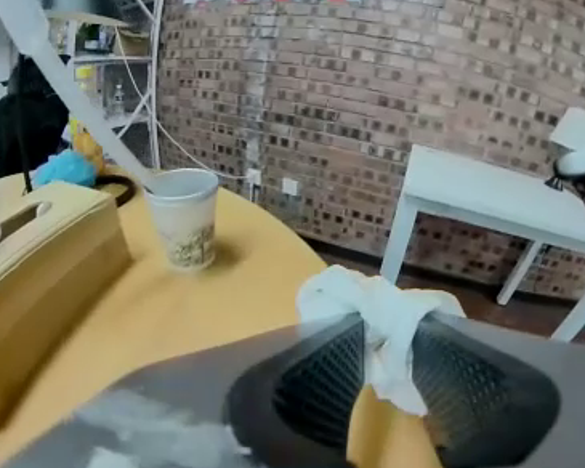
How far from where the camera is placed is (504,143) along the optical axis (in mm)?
744

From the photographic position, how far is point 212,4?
1.096 meters

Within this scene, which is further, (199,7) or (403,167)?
(199,7)

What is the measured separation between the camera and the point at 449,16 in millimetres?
608

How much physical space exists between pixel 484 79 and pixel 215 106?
1.480 m

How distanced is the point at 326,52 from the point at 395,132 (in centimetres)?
51.5

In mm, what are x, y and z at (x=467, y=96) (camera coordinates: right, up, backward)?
(715, 587, -738)

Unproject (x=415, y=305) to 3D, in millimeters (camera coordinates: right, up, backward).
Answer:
(56, -36, -104)

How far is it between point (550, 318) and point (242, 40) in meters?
2.408

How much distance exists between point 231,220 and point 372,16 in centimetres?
107.6

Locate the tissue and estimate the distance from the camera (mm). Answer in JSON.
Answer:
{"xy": [369, 318], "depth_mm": 110}

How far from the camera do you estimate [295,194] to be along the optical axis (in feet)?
4.653

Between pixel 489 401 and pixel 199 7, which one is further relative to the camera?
pixel 199 7

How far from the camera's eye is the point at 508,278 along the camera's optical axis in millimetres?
1033

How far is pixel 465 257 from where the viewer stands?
111.1 cm

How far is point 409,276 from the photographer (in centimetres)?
131.2

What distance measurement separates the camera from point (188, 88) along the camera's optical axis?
4.752 feet

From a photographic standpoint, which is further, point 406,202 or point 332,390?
point 406,202
